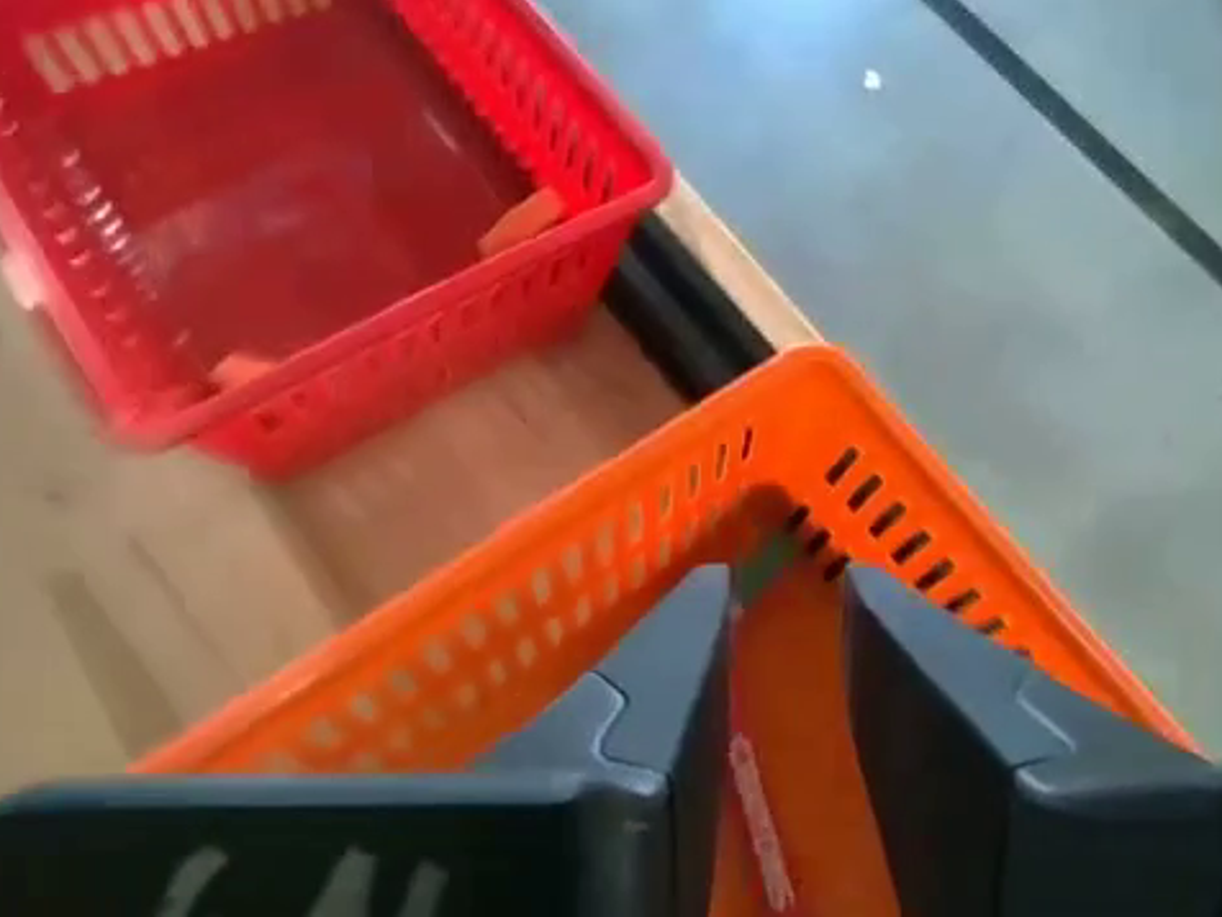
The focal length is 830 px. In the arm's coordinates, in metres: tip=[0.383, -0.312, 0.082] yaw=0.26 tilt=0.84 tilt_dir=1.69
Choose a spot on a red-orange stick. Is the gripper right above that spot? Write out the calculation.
Red-orange stick: at (748, 789)
Spot straight below the gripper: (705, 710)
Offset right in the image ≈ 0.009 m
Offset up in the image ≈ -0.016 m
Image right, in the arm's axes = (cos(yaw), sin(yaw)) = (cos(0.26), sin(0.26)) = (0.966, 0.257)
Image up, in the arm's axes = (-sin(yaw), cos(yaw)) = (-0.257, 0.966)
Move = offset right * image right + offset up * image up = 0.009 * (0.966, 0.257) + (-0.016) * (-0.257, 0.966) = (0.013, -0.013) m
Target = tip + move = (0.383, -0.312) + (0.013, -0.013) = (0.396, -0.325) m
Length of the move = sqrt(0.013^2 + (-0.013)^2) = 0.018 m
Lined up (within 0.02 m)? 0.018 < 0.02, so yes
